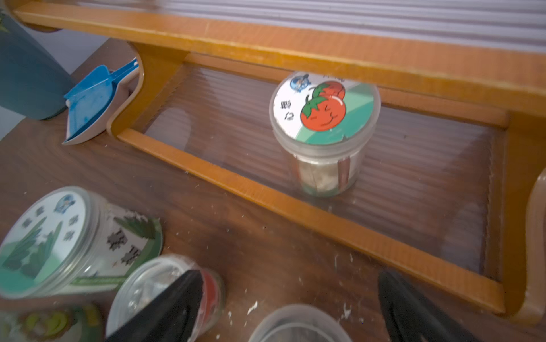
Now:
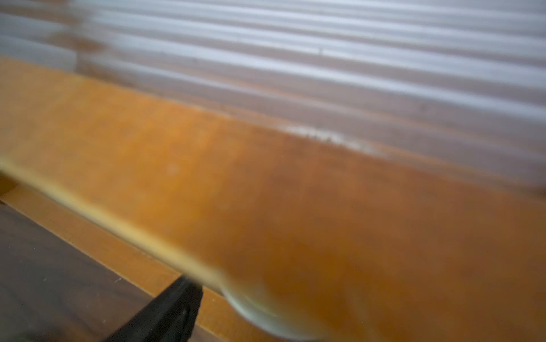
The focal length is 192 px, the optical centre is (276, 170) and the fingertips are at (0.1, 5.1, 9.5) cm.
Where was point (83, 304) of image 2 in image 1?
[177, 198]
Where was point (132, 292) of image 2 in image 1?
[208, 192]
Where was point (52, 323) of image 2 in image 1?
[161, 209]
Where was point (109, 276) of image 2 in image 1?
[192, 184]
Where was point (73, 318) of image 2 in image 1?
[173, 206]
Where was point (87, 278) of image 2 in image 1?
[177, 185]
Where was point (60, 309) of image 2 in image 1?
[164, 201]
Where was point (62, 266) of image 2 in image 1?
[161, 179]
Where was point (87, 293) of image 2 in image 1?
[178, 192]
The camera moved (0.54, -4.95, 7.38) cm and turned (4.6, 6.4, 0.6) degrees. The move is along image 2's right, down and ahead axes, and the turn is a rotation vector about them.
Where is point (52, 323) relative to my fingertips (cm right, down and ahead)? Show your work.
Match in image 1: (161, 209)
Lens distortion: small
With the camera's turn undone = (161, 209) rotated by (-4.6, -6.4, -0.6) degrees = (127, 231)
Disparity in y = 231 − 323 = -92 px
Pixels from centre = 231 − 170 = 61 px
Depth = (focal length × move down − pixels from centre × move ahead) ÷ disparity = (192 × (-4.95) − 61 × 7.38) ÷ (-92) = (-950.4 − 450.18) ÷ (-92) = -1400.58 ÷ (-92) = 15.2 cm
Right of the camera ≈ -17.8 cm
Down from the camera ≈ 11.3 cm
From the fingertips = (right, down, depth) − fingertips = (-17.8, 11.3, 15.2) − (0.1, 5.1, 9.5) = (-17.9, 6.2, 5.7) cm
Between the fingers? no
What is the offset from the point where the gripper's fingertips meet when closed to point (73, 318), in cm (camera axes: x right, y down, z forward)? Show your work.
Match in image 1: (173, 206)
Lens distortion: small
With the camera's turn undone = (173, 206) rotated by (-4.6, -6.4, -0.6) degrees = (142, 227)
Disparity in y = 227 − 318 = -91 px
Pixels from centre = 227 − 170 = 57 px
Depth = (focal length × move down − pixels from centre × move ahead) ÷ disparity = (192 × (-4.95) − 57 × 7.38) ÷ (-91) = (-950.4 − 420.66) ÷ (-91) = -1371.06 ÷ (-91) = 15.1 cm
Right of the camera ≈ -16.1 cm
Down from the camera ≈ 10.9 cm
From the fingertips = (right, down, depth) − fingertips = (-16.1, 10.9, 15.1) − (0.1, 5.1, 9.5) = (-16.2, 5.8, 5.6) cm
Between the fingers? no
